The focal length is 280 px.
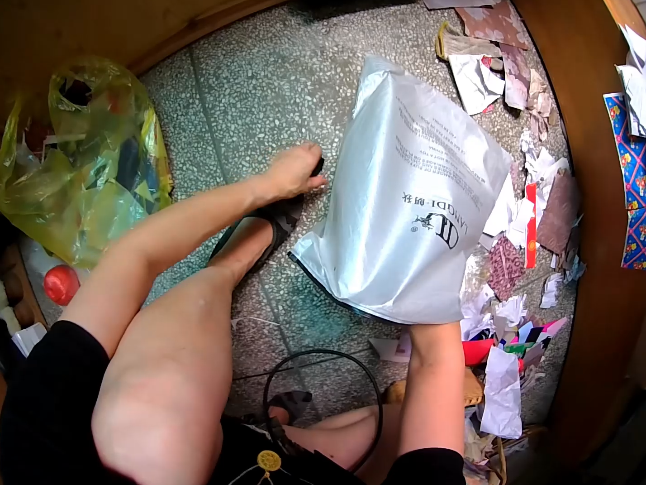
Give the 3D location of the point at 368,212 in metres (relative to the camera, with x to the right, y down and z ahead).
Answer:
(0.055, -0.036, 0.333)

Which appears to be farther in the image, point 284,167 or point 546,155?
point 546,155

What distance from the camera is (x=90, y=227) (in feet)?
1.41

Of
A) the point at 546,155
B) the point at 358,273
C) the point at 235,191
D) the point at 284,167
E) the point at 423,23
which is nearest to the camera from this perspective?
the point at 358,273

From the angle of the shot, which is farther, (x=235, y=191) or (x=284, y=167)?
(x=284, y=167)

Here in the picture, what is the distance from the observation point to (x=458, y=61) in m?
0.44

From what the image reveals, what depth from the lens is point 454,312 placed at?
0.30m

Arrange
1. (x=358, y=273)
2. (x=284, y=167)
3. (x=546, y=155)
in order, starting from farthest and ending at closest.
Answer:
(x=546, y=155) → (x=284, y=167) → (x=358, y=273)

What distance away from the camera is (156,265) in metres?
0.27

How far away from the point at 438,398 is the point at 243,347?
1.486 ft

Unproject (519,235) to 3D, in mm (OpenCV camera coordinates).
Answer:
(466, -16, 539)

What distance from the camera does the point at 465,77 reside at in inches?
17.72

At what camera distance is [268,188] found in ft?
1.24

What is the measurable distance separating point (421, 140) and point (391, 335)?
40.2 centimetres

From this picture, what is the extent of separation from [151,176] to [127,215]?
9.3 centimetres

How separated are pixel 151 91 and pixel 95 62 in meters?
0.15

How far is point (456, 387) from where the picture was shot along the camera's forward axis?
0.837 ft

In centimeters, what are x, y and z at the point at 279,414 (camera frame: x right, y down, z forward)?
(-9.5, 40.2, 55.7)

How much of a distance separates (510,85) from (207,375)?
72.4 centimetres

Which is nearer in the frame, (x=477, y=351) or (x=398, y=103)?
(x=398, y=103)

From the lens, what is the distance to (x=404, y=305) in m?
0.28

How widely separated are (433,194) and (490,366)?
45.7 centimetres

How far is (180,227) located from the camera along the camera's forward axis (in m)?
0.29
